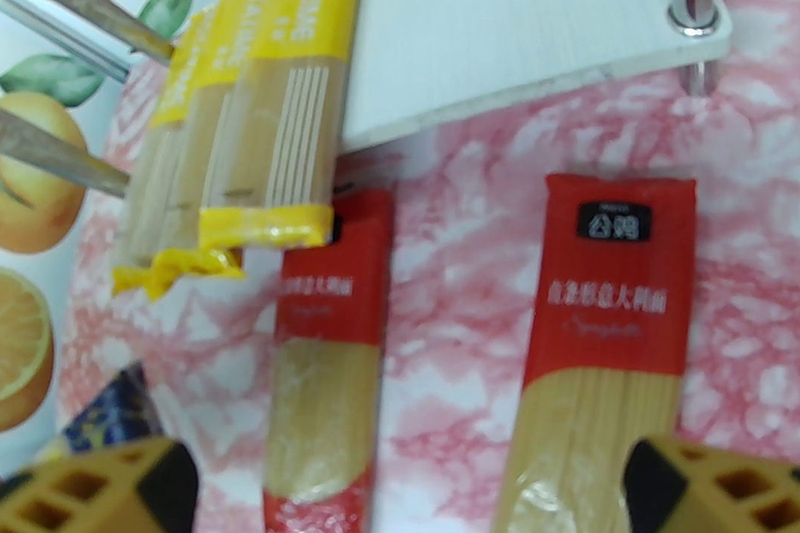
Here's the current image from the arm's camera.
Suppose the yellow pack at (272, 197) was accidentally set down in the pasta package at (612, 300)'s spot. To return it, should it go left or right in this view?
Left.

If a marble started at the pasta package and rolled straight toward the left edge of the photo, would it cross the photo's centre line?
Yes.

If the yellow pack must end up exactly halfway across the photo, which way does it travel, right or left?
Right.

